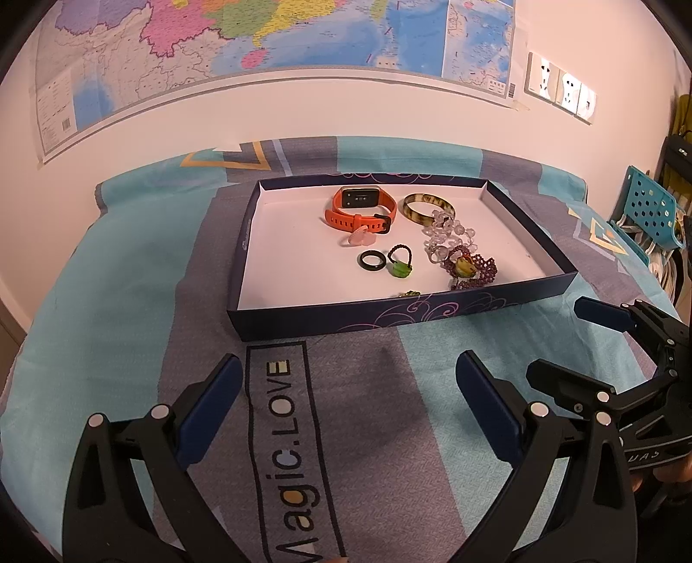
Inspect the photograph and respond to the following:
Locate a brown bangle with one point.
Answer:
[428,208]

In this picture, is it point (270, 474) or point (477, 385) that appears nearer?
point (477, 385)

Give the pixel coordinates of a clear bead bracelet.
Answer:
(448,236)

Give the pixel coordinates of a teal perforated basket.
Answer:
(649, 208)

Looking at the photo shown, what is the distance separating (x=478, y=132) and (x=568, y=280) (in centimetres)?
31.8

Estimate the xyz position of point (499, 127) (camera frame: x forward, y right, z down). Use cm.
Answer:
(36.6, 27.4, -27.4)

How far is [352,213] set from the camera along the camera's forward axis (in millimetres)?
276

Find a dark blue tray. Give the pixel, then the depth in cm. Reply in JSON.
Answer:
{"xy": [329, 318], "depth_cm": 15.9}

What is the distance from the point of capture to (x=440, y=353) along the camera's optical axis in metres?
0.17

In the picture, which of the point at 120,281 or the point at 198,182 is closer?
the point at 120,281

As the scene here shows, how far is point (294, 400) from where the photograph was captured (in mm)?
139

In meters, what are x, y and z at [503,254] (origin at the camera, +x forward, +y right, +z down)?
(0.243, 0.161, -0.026)

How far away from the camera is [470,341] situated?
0.564ft

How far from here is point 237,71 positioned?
261 mm

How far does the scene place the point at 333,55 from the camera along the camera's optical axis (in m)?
0.27

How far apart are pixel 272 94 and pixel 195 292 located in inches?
11.51

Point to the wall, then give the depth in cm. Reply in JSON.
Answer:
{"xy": [281, 113], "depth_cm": 32.1}

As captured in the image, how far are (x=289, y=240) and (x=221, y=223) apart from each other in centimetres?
8.7

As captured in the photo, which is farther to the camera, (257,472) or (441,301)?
(441,301)

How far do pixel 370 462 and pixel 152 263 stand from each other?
10.00 inches

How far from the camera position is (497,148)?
0.40 meters

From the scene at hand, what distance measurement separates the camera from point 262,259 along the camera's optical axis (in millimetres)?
220

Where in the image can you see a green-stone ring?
(400,264)
